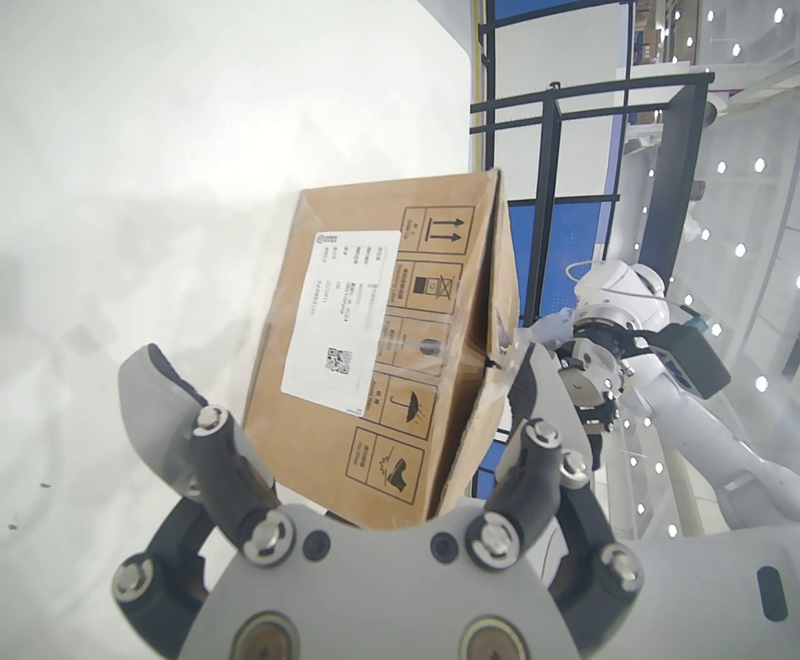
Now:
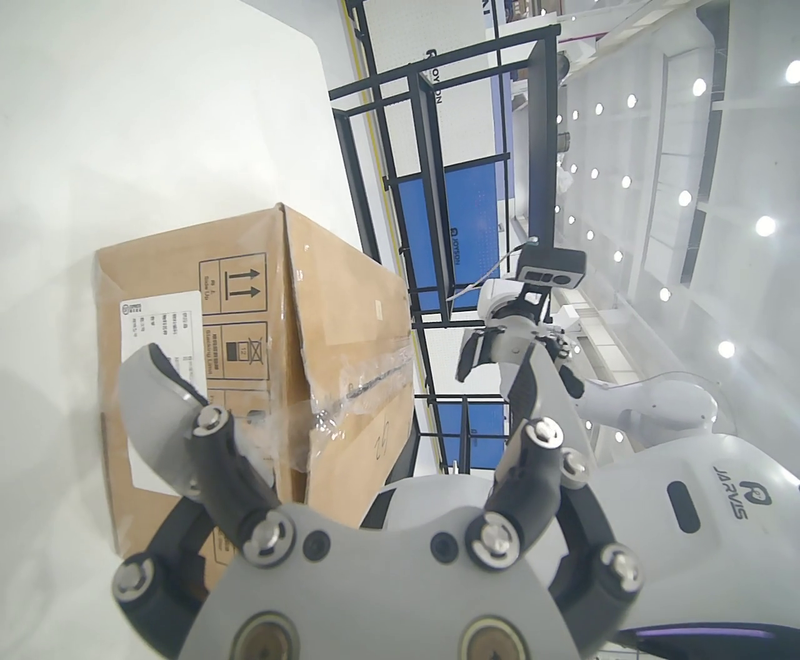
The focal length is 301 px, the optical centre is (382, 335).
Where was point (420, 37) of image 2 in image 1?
[544, 69]
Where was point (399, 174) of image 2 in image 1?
hidden
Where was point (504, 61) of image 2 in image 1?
[631, 102]
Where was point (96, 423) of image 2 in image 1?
[261, 330]
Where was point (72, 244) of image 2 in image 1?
[287, 174]
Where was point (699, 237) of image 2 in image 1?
out of view
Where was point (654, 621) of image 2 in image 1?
out of view
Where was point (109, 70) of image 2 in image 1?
[337, 38]
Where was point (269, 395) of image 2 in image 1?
[449, 327]
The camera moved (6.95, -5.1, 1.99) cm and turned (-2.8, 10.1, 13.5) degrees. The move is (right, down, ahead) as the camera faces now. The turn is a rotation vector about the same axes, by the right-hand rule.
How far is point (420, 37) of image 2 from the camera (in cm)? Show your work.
Match in image 1: (544, 69)
Lens distortion: too large to triangulate
Depth by eye ≈ 227.2 cm
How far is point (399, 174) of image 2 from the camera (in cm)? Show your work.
Match in image 1: hidden, so can't triangulate
Depth by eye ≈ 290.8 cm
